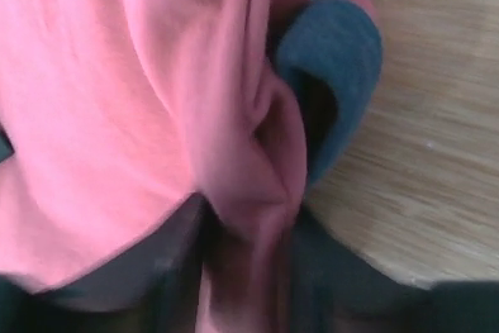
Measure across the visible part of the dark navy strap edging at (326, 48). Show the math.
True span ≈ 3.3 cm
Edges: (313, 0), (351, 135)
Span in pixels = sqrt((351 - 313)^2 + (135 - 0)^2) = 140 px
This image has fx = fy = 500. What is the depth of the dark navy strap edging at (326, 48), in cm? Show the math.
Depth = focal length * true span / span in pixels = 500 * 3.3 / 140 = 11.8 cm
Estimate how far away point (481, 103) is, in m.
0.11
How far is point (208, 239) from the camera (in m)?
0.13
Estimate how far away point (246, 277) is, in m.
0.13
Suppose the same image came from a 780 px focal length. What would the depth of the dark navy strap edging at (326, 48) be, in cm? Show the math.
Depth = focal length * true span / span in pixels = 780 * 3.3 / 140 = 18.4 cm
